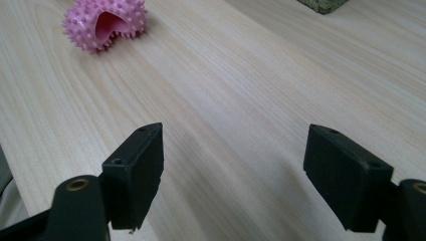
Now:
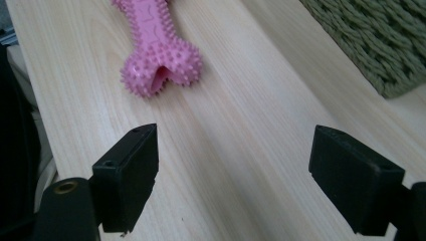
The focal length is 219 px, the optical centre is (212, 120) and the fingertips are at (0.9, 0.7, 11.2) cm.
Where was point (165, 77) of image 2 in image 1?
[112, 31]
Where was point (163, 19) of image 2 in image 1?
out of view
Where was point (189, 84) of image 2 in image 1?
[136, 35]
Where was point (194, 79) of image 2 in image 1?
[140, 26]
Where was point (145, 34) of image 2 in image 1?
out of view
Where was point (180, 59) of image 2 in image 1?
[120, 1]
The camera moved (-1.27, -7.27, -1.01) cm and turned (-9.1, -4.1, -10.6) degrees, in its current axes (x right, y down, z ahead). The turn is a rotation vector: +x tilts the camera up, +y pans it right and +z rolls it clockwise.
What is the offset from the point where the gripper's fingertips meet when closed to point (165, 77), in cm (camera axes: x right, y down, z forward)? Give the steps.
Same point in image 1: (112, 31)
Lens distortion: small
With the camera's turn undone = (112, 31) rotated by (9.1, 4.1, 10.6) degrees = (145, -26)
Parallax in y = -26 - 77 = -103 px
Pixels from centre = -26 - 120 = -146 px
Depth = (focal length * move down - pixels from centre * move ahead) / parallax = (219 * (-7.27) - (-146) * (-1.01)) / (-103) = (-1592.13 - 147.46) / (-103) = -1739.59 / (-103) = 16.9 cm
Right of the camera = (x - centre x) * depth / focal length = (165 - 212) * 16.9 / 219 = -3.6 cm
Down from the camera = (y - centre y) * depth / focal length = (77 - 120) * 16.9 / 219 = -3.3 cm
From the fingertips = (right, down, depth) - fingertips = (-3.6, -3.3, 16.9) - (0.9, 0.7, 11.2) = (-4.5, -4.0, 5.7) cm
Between the fingers? no
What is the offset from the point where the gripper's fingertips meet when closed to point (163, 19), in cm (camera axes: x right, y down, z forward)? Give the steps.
Same point in image 1: out of view, so can't triangulate
Depth ≈ 16.1 cm
Right of the camera = (x - centre x) * depth / focal length = (163 - 212) * 16.1 / 219 = -3.6 cm
Down from the camera = (y - centre y) * depth / focal length = (19 - 120) * 16.1 / 219 = -7.4 cm
From the fingertips = (right, down, depth) - fingertips = (-3.6, -7.4, 16.1) - (0.9, 0.7, 11.2) = (-4.5, -8.1, 4.9) cm
Between the fingers? no
